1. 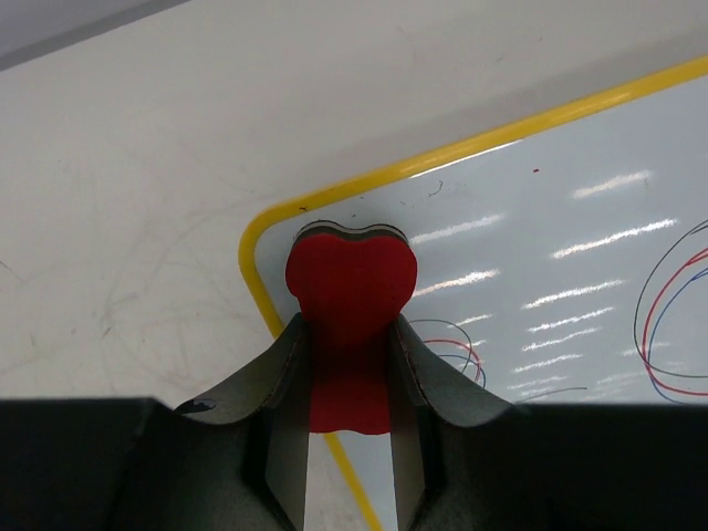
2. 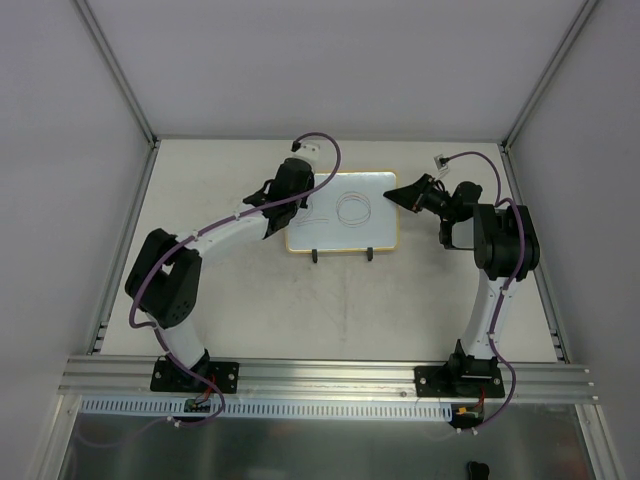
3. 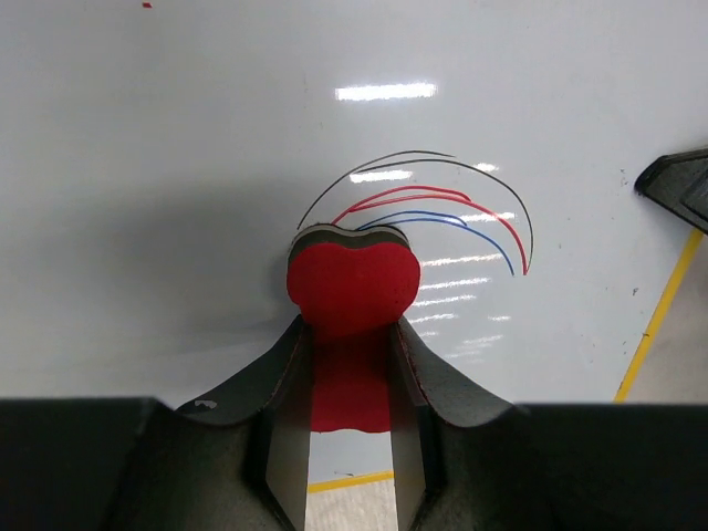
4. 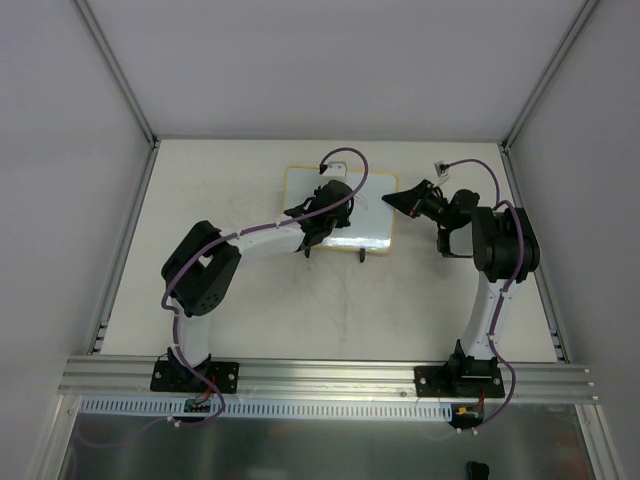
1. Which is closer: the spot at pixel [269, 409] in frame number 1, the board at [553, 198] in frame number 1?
spot at pixel [269, 409] in frame number 1
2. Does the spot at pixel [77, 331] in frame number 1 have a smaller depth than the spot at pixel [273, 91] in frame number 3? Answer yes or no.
no
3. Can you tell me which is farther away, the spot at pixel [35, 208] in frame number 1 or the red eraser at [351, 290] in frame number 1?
spot at pixel [35, 208] in frame number 1
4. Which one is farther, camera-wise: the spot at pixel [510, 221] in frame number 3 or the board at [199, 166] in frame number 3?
spot at pixel [510, 221] in frame number 3
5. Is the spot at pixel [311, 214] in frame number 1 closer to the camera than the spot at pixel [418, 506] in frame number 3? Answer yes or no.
no
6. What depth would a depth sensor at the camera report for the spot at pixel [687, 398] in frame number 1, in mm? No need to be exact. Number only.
178
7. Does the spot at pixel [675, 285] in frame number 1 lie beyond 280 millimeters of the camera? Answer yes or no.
no
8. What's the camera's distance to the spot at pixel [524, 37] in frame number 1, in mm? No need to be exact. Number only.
288
